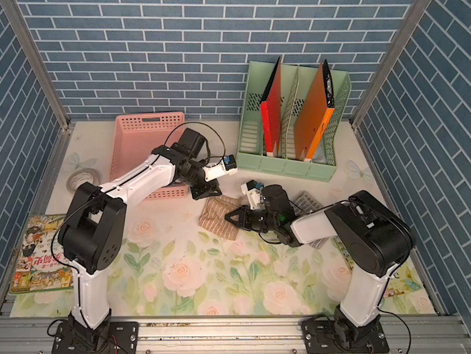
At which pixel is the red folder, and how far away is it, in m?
(270, 102), 0.888 m
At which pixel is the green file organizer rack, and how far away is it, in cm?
(296, 81), 105.1 cm
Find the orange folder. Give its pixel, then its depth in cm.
(312, 118), 88.1 cm
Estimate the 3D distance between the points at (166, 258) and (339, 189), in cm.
61.6
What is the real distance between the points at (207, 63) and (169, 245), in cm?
61.1
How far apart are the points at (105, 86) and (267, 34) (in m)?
0.60
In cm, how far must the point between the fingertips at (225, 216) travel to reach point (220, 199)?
6.1
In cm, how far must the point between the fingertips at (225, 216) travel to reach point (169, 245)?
19.0
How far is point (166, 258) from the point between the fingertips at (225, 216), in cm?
21.6
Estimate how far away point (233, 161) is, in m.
0.80
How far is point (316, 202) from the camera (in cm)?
99.0
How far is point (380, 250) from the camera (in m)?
0.50
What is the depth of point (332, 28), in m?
0.97
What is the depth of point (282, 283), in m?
0.84
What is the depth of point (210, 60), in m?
1.06
